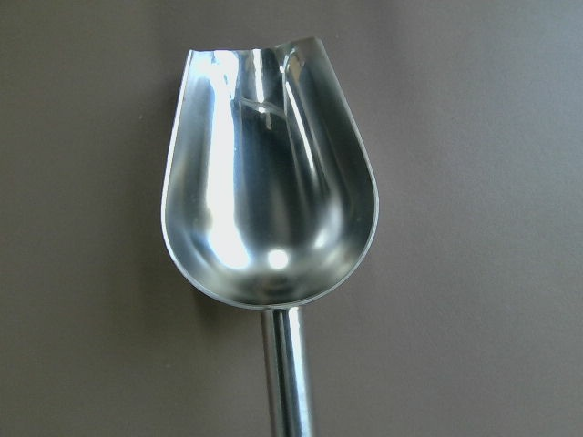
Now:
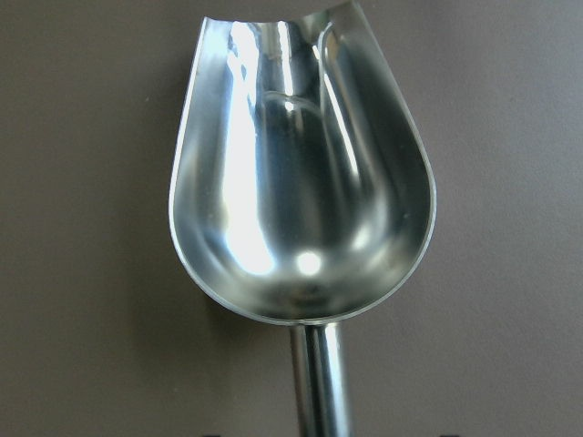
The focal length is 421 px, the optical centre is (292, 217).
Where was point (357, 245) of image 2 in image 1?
[318, 243]
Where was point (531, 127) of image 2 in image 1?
[468, 142]
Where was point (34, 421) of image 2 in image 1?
[46, 393]
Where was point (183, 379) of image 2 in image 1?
[174, 356]
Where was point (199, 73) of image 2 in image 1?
[185, 99]
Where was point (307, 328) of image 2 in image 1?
[274, 311]
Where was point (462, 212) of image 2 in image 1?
[409, 215]
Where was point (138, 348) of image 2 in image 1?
[136, 331]
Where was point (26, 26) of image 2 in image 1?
[33, 51]
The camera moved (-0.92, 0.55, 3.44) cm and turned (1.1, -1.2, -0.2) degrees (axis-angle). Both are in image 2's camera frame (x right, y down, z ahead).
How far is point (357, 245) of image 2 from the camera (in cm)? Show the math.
In image 1: (318, 243)
Lens distortion: small
Without the rotation = (318, 243) rotated by (-1.1, 1.2, 0.2) degrees = (327, 251)
Parallax in x = 327 - 357 = -30 px
Pixels from centre = 327 - 292 = 35 px
Depth = (focal length · move right - pixels from centre · move ahead) / parallax = (421 · (-0.92) - 35 · 3.44) / (-30) = (-387.32 - 120.4) / (-30) = -507.72 / (-30) = 16.9 cm
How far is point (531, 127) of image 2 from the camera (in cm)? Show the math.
In image 1: (468, 142)
Lens distortion: small
Without the rotation = (468, 142) rotated by (-1.1, 1.2, 0.2) degrees = (478, 150)
Parallax in x = 478 - 531 = -53 px
Pixels from centre = 478 - 292 = 186 px
Depth = (focal length · move right - pixels from centre · move ahead) / parallax = (421 · (-0.92) - 186 · 3.44) / (-53) = (-387.32 - 639.84) / (-53) = -1027.16 / (-53) = 19.4 cm
